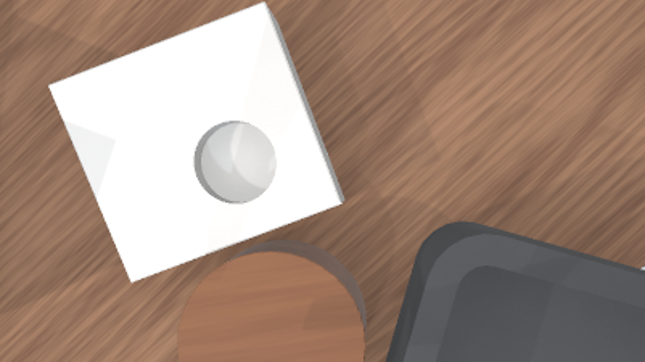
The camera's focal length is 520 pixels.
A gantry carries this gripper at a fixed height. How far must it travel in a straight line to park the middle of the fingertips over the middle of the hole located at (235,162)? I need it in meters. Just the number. 0.07
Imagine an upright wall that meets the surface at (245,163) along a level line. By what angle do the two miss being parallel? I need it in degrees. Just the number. 90
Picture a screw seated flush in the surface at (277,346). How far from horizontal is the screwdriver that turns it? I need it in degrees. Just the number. 90
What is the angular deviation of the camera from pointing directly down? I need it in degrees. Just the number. 5
